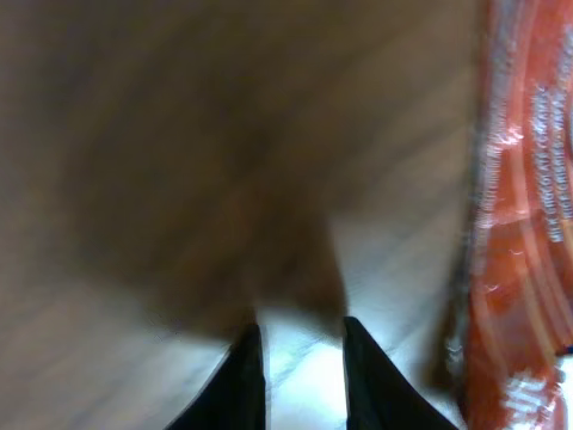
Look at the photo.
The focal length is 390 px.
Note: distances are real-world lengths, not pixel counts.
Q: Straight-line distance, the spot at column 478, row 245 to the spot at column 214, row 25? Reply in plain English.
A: The spot at column 478, row 245 and the spot at column 214, row 25 are 77 millimetres apart.
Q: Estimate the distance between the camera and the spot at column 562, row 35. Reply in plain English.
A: The range from the camera to the spot at column 562, row 35 is 78 millimetres.
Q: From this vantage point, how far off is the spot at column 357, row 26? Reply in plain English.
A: The range from the camera to the spot at column 357, row 26 is 80 millimetres.
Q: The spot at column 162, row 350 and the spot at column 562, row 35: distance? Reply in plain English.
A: Going straight from the spot at column 162, row 350 to the spot at column 562, row 35 covers 114 millimetres.
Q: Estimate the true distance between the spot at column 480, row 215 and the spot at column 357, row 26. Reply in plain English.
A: The distance from the spot at column 480, row 215 to the spot at column 357, row 26 is 51 millimetres.
